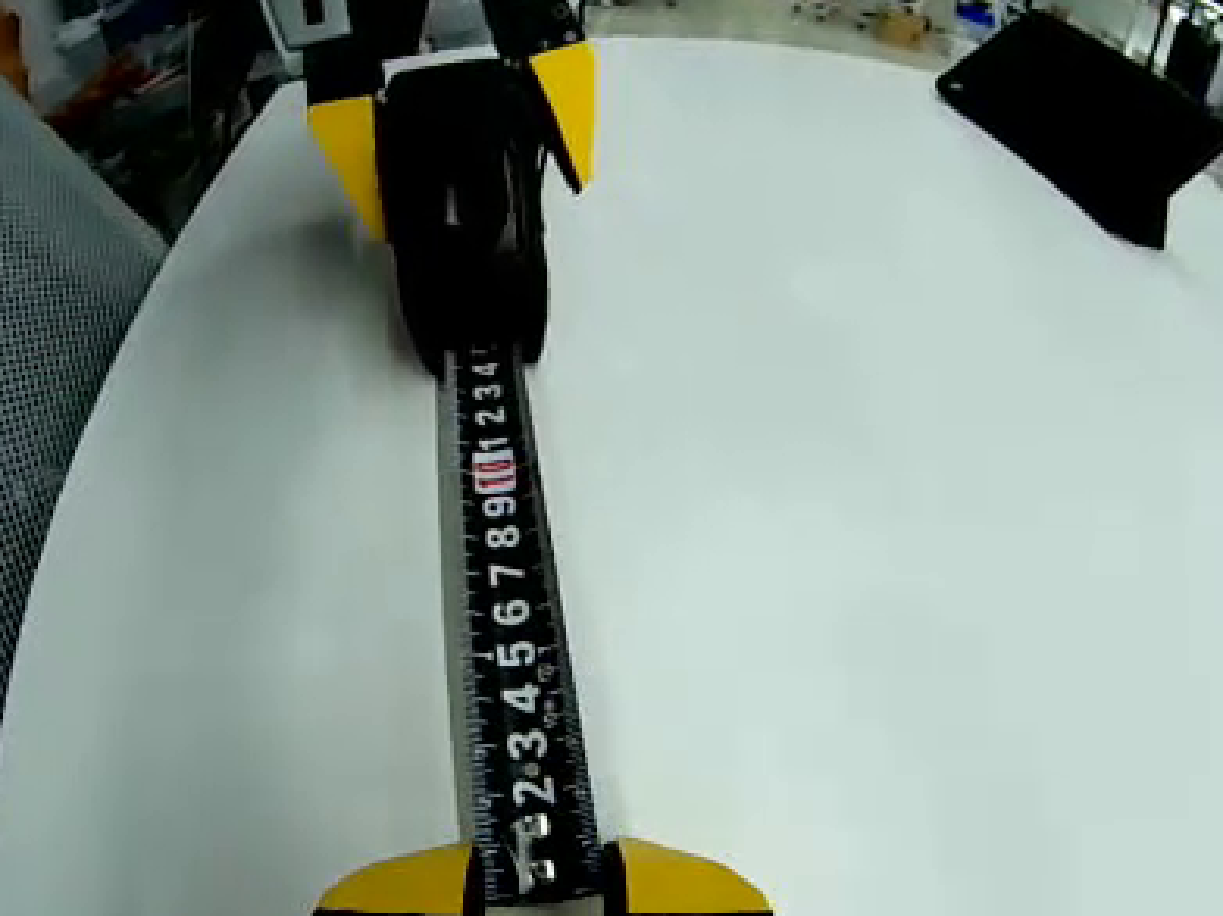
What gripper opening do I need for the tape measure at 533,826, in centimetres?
2.2 centimetres.
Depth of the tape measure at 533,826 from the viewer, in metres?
0.117 metres.
